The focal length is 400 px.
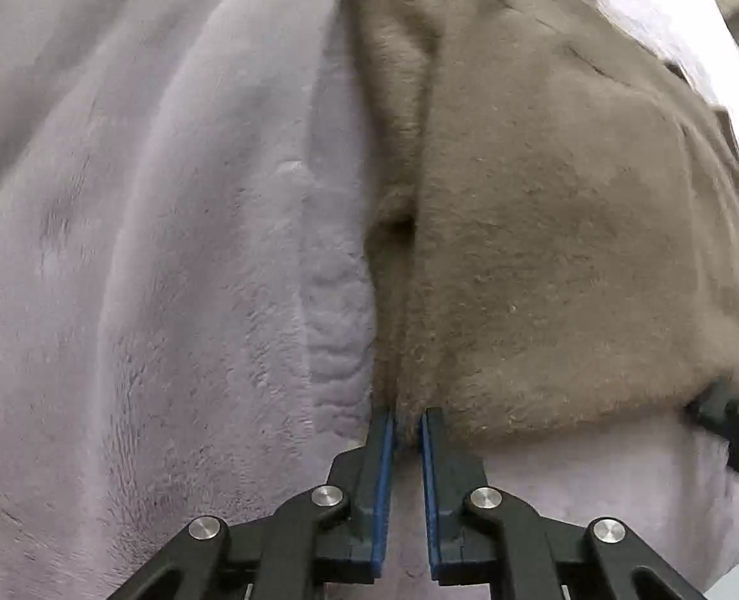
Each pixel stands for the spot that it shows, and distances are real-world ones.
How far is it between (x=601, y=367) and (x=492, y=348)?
47mm

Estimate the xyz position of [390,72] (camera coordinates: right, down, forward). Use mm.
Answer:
(6, -89, 137)

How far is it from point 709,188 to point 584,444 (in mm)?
190

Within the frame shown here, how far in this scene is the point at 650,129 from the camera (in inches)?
6.50

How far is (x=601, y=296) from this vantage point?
0.133 meters

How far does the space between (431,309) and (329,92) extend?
0.092 metres

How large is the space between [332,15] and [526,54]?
0.327 feet

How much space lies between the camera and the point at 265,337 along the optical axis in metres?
0.117

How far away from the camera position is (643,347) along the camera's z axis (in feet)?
0.429

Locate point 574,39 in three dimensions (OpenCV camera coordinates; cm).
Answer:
(12.7, -17.2, 18.9)

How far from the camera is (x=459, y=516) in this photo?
2.74 inches

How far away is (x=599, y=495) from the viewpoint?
129mm

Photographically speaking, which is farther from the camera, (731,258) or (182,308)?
(731,258)

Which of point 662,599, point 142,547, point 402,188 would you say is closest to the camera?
point 662,599

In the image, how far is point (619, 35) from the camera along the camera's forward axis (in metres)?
0.217

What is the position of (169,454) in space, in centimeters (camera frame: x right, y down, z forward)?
(-5.9, 4.4, 9.9)

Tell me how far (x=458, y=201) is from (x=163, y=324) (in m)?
0.101

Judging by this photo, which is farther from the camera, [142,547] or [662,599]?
[142,547]

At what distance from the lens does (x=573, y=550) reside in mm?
57

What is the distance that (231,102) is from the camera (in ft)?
0.396

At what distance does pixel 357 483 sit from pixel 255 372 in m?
0.049

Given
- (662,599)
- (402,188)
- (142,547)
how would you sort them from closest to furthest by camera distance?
(662,599)
(142,547)
(402,188)
